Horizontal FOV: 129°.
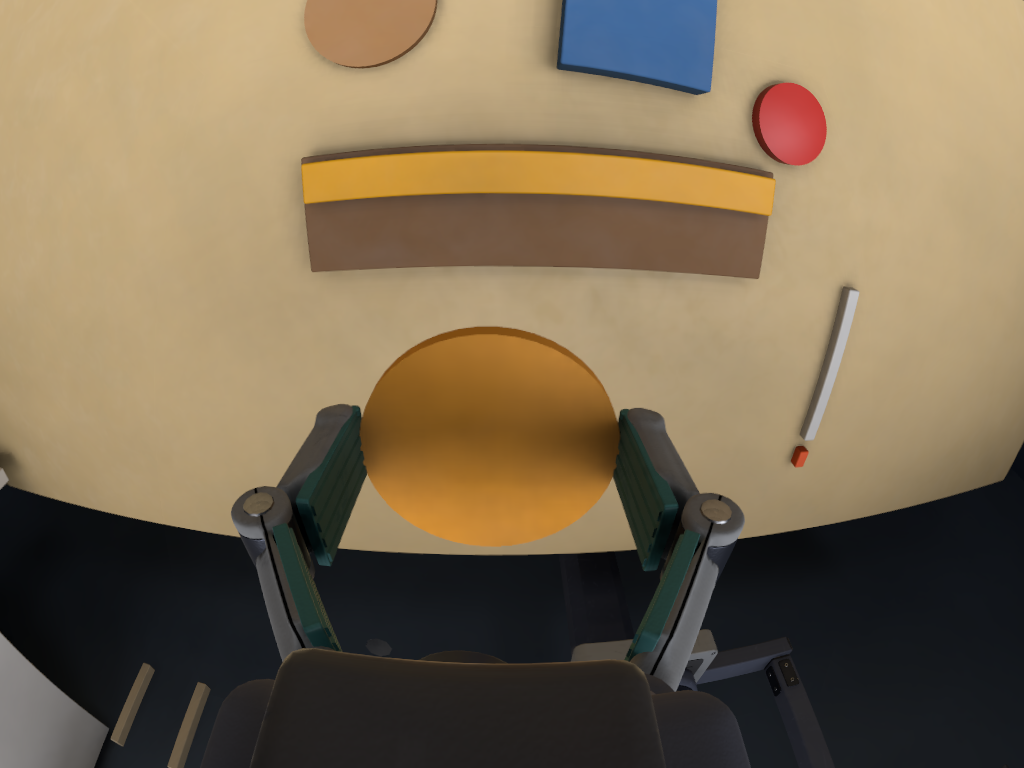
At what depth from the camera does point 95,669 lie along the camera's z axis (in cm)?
56.1

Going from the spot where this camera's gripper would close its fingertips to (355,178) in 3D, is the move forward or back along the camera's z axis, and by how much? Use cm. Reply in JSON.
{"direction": "forward", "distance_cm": 14.6}

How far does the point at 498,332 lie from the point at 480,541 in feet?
0.25

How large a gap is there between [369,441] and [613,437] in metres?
0.07

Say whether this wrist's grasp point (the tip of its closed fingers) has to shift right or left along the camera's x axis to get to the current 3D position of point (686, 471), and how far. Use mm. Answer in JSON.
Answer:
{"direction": "right", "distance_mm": 51}

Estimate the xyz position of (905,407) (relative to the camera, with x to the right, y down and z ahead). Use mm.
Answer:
(492, 29, 421)

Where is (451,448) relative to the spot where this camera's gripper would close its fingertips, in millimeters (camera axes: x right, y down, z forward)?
(-11, -1, 0)

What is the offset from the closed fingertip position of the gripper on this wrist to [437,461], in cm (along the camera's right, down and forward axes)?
(-1.6, 0.3, 0.2)

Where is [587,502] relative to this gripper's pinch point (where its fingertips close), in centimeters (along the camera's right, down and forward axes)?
(3.2, 1.9, 1.1)

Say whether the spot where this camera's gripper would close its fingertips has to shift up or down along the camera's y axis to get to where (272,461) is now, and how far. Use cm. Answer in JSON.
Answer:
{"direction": "down", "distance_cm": 6.1}

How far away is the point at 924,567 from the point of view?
833mm

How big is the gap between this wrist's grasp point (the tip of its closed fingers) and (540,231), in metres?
0.22

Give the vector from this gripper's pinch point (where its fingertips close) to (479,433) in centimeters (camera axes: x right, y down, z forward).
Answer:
(-0.3, -0.6, -0.2)

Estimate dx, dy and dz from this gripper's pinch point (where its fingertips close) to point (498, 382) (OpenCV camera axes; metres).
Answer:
(0.003, -0.021, -0.010)

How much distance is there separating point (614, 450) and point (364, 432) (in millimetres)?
76

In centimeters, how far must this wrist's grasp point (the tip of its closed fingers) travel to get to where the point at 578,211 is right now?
23.2

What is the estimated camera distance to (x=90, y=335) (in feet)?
1.16

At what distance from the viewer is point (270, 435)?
0.41m

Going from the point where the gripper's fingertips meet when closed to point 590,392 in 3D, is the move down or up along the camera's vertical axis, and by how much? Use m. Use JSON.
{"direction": "up", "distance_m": 0.018}

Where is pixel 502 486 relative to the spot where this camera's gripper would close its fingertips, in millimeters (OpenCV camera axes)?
(4, 12, 7)
